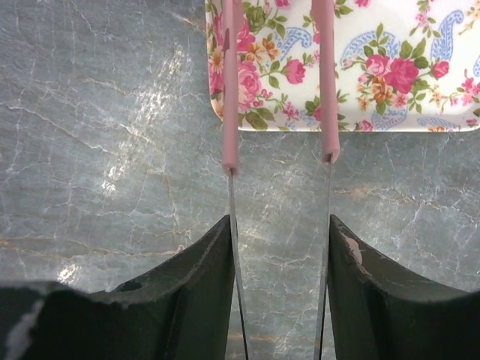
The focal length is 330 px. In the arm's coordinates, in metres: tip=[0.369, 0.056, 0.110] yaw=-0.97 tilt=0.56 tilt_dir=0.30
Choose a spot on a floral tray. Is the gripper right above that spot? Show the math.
Floral tray: pixel (425, 50)
Going straight down, the gripper lands at: (256, 161)
Error right in the picture ~ 0.123 m
Error up in the picture ~ 0.077 m
Picture right, in the arm's axes = (cos(yaw), sin(yaw)) = (cos(-0.97), sin(-0.97)) = (0.565, -0.825)
Picture up, in the arm's axes = (-sin(yaw), cos(yaw)) = (0.825, 0.565)
Move = error right * picture right + error up * picture up = 0.123 * (0.565, -0.825) + 0.077 * (0.825, 0.565) = (0.133, -0.058) m
Target = tip + move = (0.369, 0.056) + (0.133, -0.058) = (0.502, -0.002) m
Distance to move = sqrt(0.133**2 + (-0.058)**2) = 0.145 m
Lined up (within 0.02 m)? 0.145 >= 0.02, so no
